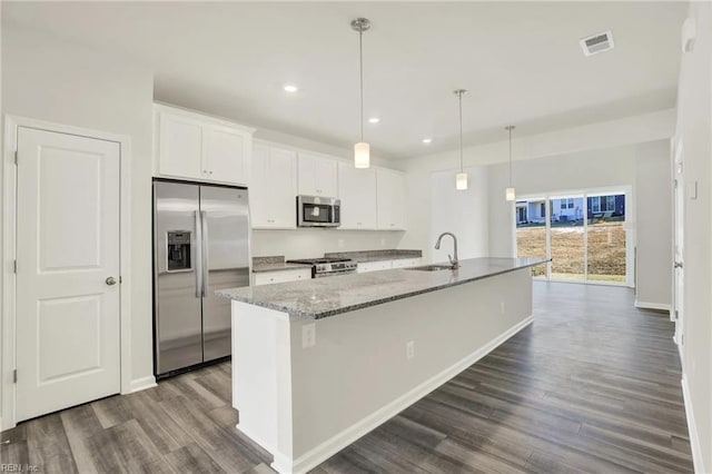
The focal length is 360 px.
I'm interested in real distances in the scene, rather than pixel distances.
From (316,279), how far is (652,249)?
229 inches

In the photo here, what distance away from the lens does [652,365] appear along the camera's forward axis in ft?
10.9

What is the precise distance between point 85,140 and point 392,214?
463 centimetres

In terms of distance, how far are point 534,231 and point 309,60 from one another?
847cm

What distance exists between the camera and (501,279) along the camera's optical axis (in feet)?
13.6

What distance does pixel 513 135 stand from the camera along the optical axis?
5305 millimetres

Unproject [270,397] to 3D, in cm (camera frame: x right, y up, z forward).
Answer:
(-49, -92, 207)

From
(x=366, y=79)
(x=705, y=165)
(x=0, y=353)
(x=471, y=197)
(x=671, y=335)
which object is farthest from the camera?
(x=471, y=197)

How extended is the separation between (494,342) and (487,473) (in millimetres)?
2202

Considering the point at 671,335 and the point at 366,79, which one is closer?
the point at 366,79

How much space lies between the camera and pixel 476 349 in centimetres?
358

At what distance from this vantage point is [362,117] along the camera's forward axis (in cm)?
408

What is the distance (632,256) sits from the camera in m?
8.15

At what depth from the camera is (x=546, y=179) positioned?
927 centimetres

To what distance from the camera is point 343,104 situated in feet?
13.1

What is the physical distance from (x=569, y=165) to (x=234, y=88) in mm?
8346

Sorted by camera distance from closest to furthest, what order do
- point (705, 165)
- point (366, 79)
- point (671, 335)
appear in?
point (705, 165) < point (366, 79) < point (671, 335)

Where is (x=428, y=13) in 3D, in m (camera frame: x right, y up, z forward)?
(0.48, 1.48, 2.39)

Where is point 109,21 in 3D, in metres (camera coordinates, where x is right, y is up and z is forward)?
(-1.67, 1.46, 2.46)

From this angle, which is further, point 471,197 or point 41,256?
point 471,197

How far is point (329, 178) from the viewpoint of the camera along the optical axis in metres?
5.39

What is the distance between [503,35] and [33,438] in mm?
4166
